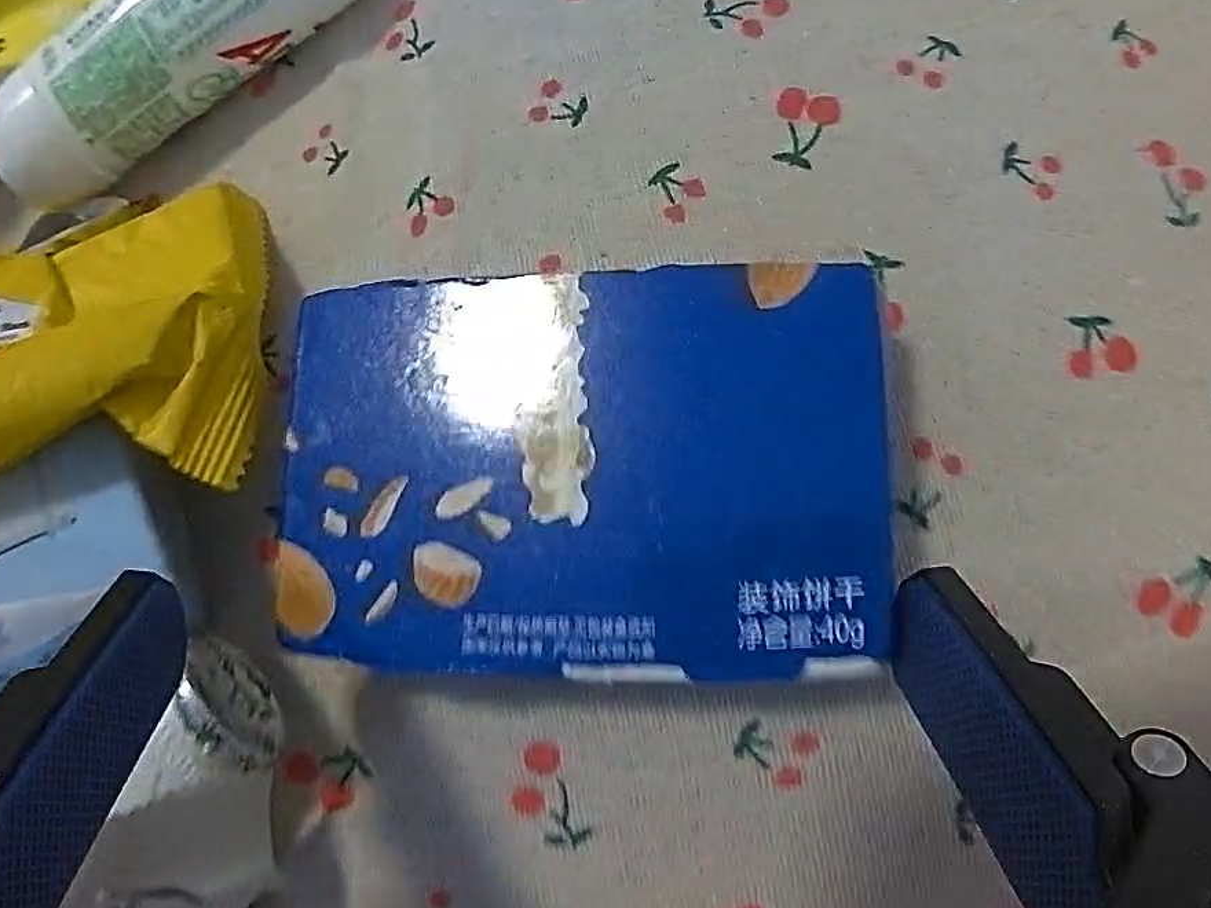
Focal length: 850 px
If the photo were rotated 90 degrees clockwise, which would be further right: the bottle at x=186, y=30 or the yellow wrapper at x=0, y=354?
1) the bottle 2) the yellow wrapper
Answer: 1) the bottle
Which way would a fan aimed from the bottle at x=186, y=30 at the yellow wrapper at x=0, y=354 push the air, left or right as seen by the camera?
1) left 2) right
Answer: 1) left
